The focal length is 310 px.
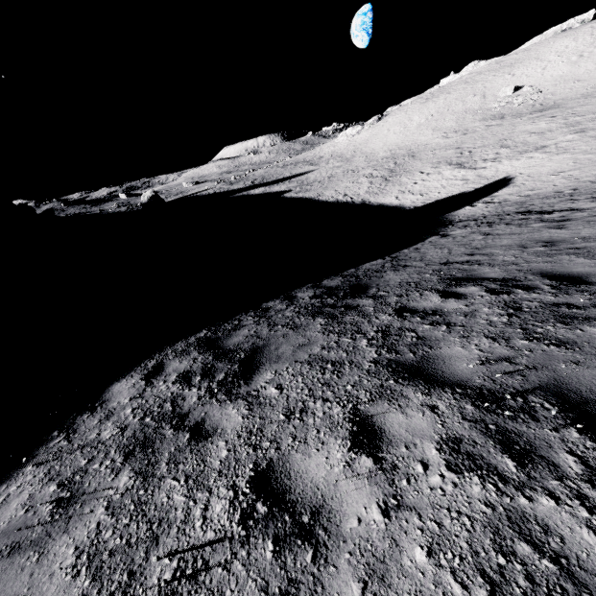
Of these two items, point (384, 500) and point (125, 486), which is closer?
point (384, 500)

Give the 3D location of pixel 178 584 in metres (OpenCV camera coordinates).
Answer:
(-0.87, 2.06, 2.23)

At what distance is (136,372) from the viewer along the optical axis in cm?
573

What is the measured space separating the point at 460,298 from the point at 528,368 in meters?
2.62

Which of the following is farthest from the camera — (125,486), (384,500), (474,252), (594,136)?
(594,136)

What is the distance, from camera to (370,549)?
83.8 inches

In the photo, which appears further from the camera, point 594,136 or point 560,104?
point 560,104

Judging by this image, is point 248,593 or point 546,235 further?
point 546,235

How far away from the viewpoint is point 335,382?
13.1ft

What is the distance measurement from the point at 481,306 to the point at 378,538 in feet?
14.2

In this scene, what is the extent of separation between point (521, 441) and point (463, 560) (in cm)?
115

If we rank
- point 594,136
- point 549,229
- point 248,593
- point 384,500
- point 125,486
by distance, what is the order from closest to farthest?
point 248,593 → point 384,500 → point 125,486 → point 549,229 → point 594,136

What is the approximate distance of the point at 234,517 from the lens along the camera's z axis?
2594 mm

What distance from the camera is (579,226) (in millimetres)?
9680

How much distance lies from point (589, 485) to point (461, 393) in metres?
1.17

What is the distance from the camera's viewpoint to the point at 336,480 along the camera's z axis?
2572mm

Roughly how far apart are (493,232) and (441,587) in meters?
13.9

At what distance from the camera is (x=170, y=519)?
2728 mm

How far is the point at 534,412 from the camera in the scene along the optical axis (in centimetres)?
282

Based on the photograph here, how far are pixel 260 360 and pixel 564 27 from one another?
9494cm

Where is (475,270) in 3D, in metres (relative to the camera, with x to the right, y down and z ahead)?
(4.37, -0.69, 7.60)

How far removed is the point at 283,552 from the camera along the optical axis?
2248 millimetres

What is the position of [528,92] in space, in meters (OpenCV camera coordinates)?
(37.01, -33.04, 49.36)
